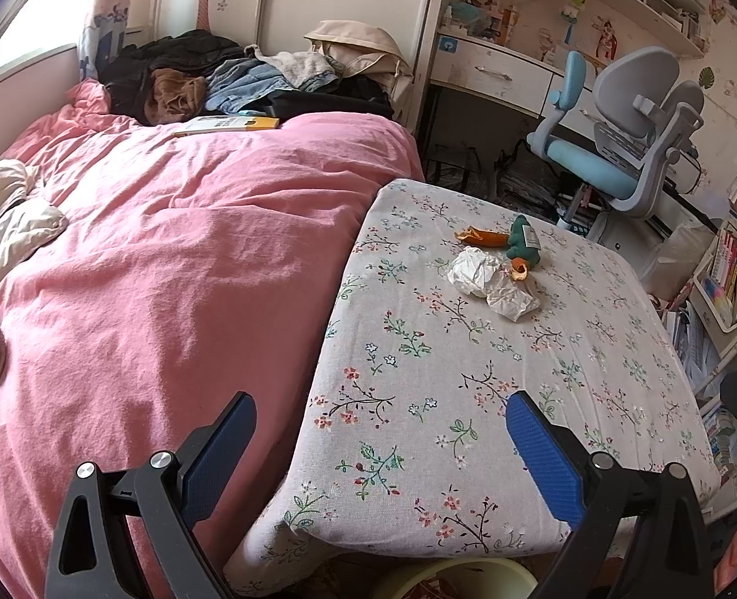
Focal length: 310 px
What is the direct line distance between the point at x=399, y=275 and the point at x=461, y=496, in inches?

8.4

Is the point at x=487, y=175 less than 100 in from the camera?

Yes

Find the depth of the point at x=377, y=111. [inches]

27.6

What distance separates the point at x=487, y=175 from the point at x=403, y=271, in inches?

49.7

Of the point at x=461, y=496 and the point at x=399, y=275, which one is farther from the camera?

point at x=399, y=275

